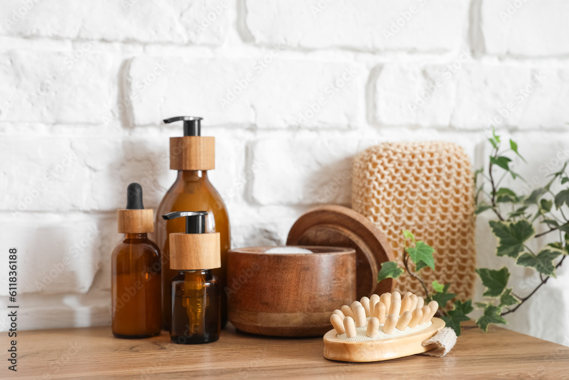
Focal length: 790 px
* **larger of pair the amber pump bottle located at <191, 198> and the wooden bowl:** amber pump bottle
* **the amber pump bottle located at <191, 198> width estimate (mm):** 53
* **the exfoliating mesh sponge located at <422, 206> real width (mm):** 95
